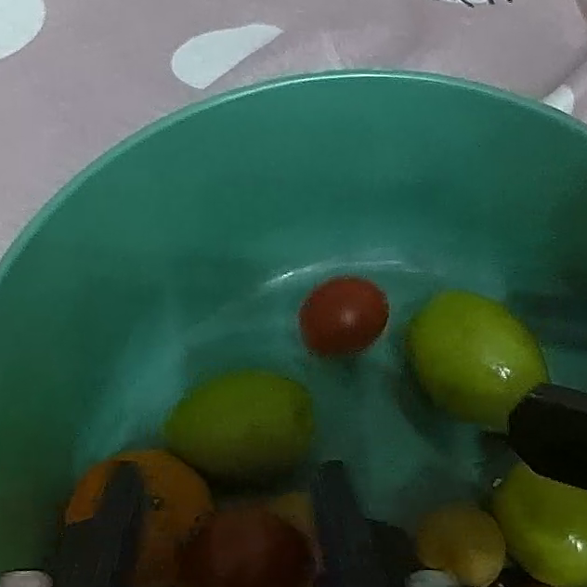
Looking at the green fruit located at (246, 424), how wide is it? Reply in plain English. The width of the green fruit located at (246, 424) is 4.3 centimetres.
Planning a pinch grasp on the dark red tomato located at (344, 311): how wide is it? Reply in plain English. The dark red tomato located at (344, 311) is roughly 2.7 centimetres across.
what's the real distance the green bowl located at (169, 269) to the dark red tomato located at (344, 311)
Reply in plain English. Straight-line distance, the green bowl located at (169, 269) to the dark red tomato located at (344, 311): 5.8 centimetres.
